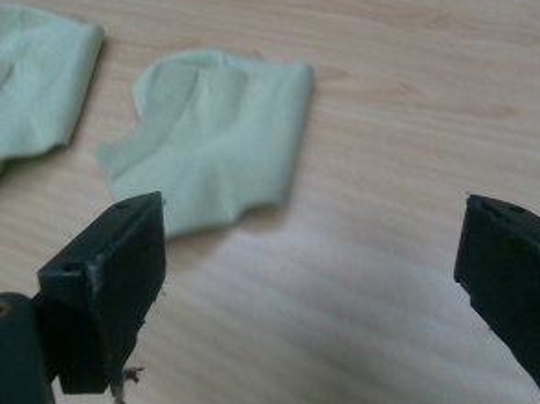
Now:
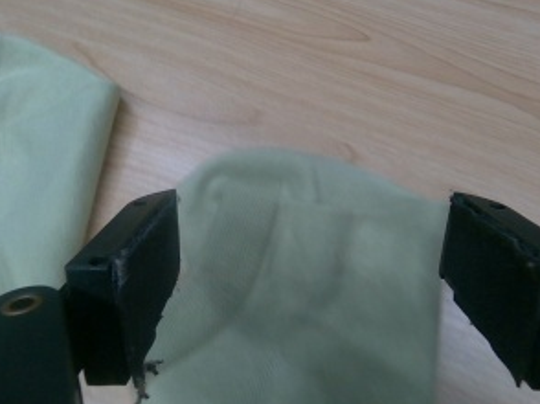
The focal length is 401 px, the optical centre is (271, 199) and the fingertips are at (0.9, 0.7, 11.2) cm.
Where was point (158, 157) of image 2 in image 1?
[129, 69]
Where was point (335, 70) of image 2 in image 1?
[250, 12]
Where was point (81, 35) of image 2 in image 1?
[78, 9]
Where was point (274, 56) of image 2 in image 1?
[209, 7]
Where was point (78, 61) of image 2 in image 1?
[74, 20]
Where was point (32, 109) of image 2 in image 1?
[45, 48]
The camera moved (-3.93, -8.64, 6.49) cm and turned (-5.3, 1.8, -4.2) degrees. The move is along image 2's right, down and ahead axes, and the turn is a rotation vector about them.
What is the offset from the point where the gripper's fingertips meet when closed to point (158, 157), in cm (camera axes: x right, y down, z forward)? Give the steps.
Match in image 1: (129, 69)
Lens distortion: small
Without the rotation = (129, 69) rotated by (5.3, -1.8, 4.2) degrees = (121, 14)
Shift in y = 14 - 157 = -143 px
Pixels from centre = 14 - 199 = -185 px
Depth = (focal length * move down - pixels from centre * move ahead) / shift = (401 * (-8.64) - (-185) * 6.49) / (-143) = (-3464.64 - (-1200.65)) / (-143) = -2263.99 / (-143) = 15.8 cm
Right of the camera = (x - centre x) * depth / focal length = (158 - 271) * 15.8 / 401 = -4.5 cm
Down from the camera = (y - centre y) * depth / focal length = (157 - 199) * 15.8 / 401 = -1.7 cm
Offset = (right, down, depth) - fingertips = (-4.5, -1.7, 15.8) - (0.9, 0.7, 11.2) = (-5.4, -2.4, 4.6) cm
If I closed now, would that point be between the fingertips? no
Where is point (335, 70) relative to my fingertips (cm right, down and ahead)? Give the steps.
Match in image 1: (250, 12)
Lens distortion: small
Without the rotation = (250, 12) rotated by (5.3, -1.8, 4.2) degrees = (252, -37)
Shift in y = -37 - 70 = -107 px
Pixels from centre = -37 - 199 = -236 px
Depth = (focal length * move down - pixels from centre * move ahead) / shift = (401 * (-8.64) - (-236) * 6.49) / (-107) = (-3464.64 - (-1531.64)) / (-107) = -1933 / (-107) = 18.1 cm
Right of the camera = (x - centre x) * depth / focal length = (335 - 271) * 18.1 / 401 = 2.9 cm
Down from the camera = (y - centre y) * depth / focal length = (70 - 199) * 18.1 / 401 = -5.8 cm
Offset = (right, down, depth) - fingertips = (2.9, -5.8, 18.1) - (0.9, 0.7, 11.2) = (2.0, -6.5, 6.9) cm
If I closed now, would that point be between the fingertips? no
